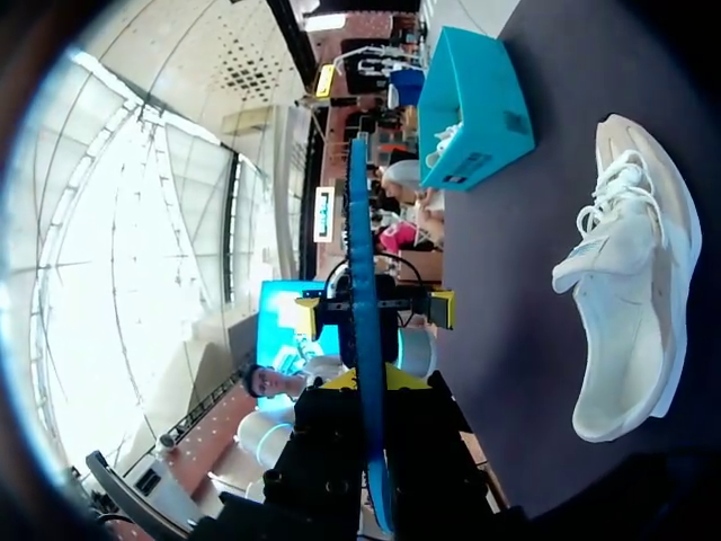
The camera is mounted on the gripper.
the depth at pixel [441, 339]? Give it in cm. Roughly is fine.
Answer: roughly 89 cm
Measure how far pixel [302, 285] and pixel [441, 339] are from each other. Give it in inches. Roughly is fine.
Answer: roughly 41 in
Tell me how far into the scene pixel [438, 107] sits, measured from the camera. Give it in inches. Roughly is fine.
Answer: roughly 24 in
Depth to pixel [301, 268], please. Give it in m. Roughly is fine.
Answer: roughly 6.76 m
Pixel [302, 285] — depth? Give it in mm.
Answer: roughly 1572 mm
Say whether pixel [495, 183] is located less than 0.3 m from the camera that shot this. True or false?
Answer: false
